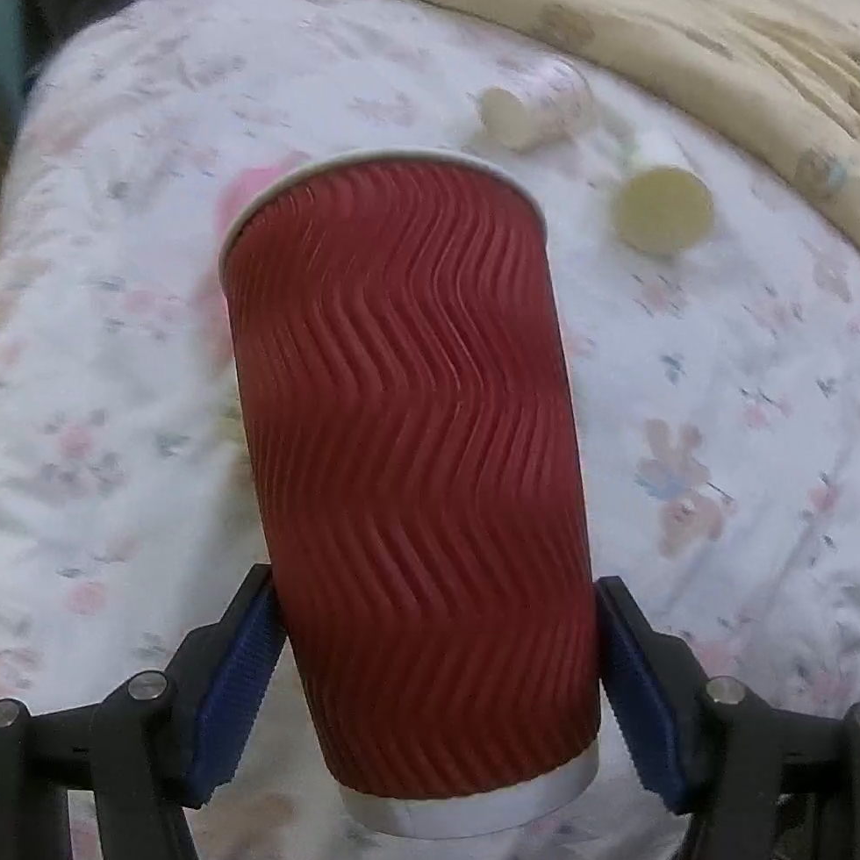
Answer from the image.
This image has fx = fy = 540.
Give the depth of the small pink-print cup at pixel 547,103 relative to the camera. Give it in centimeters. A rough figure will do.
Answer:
~34 centimeters
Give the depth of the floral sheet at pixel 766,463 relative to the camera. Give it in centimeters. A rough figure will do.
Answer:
~28 centimeters
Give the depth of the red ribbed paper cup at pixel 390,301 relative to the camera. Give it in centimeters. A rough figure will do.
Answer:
~9 centimeters
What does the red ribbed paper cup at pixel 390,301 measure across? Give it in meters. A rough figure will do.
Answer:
~0.06 meters
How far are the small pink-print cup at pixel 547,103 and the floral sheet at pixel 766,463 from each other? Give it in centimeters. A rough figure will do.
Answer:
~29 centimeters
